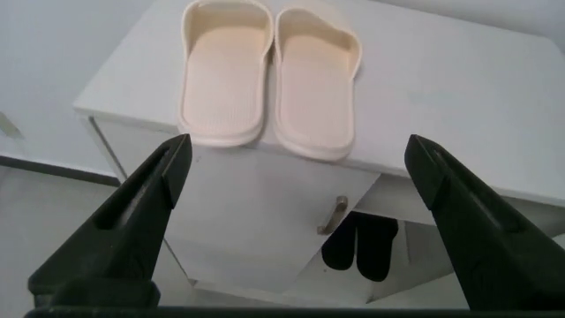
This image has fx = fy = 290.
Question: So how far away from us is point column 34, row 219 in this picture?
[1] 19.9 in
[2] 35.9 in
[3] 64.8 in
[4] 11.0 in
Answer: [2]

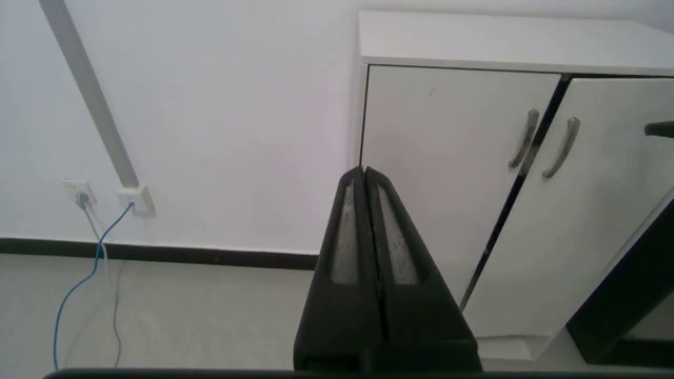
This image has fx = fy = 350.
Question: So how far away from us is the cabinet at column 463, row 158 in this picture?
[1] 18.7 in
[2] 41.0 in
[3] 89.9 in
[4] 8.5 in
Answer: [1]

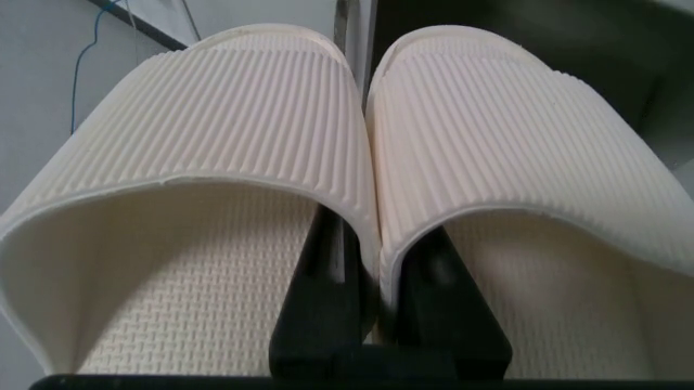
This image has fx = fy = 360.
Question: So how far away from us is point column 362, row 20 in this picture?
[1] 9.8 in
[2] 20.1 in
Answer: [2]

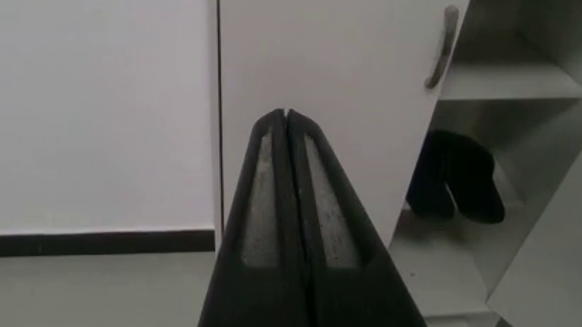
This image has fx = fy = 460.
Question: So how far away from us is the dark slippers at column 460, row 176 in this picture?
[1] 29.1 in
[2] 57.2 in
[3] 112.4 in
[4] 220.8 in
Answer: [1]

